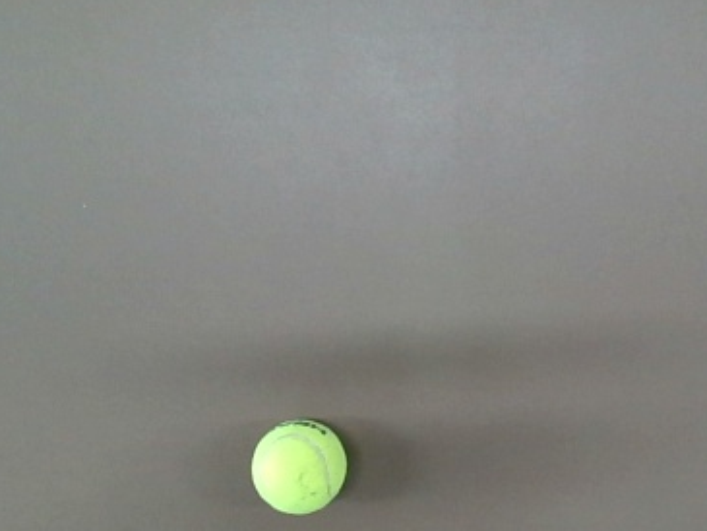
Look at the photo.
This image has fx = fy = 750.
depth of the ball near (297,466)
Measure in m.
About 0.501 m

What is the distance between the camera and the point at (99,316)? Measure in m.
About 0.570 m

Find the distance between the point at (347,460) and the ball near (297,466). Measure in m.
About 0.074 m

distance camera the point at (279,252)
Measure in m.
About 0.553 m

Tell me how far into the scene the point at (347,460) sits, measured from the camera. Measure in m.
About 0.567 m

